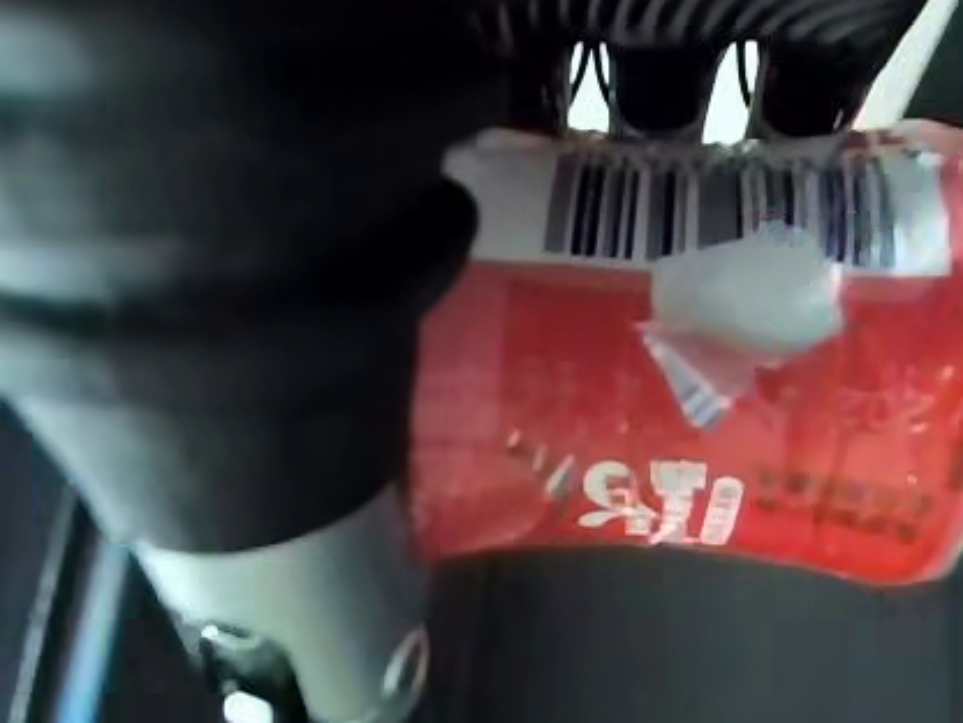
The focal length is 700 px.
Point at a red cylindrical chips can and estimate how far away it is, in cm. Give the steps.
Position in the image: (781, 427)
Endpoints: (713, 552), (733, 144)
Apparent span = √((733 − 713)² + (552 − 144)²) = 408 px
Physical span ≈ 5.3 cm
Depth = focal length × physical span / apparent span = 700 × 5.3 / 408 = 9.1 cm
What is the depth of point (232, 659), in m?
0.075
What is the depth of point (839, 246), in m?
0.084
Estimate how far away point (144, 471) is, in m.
0.061
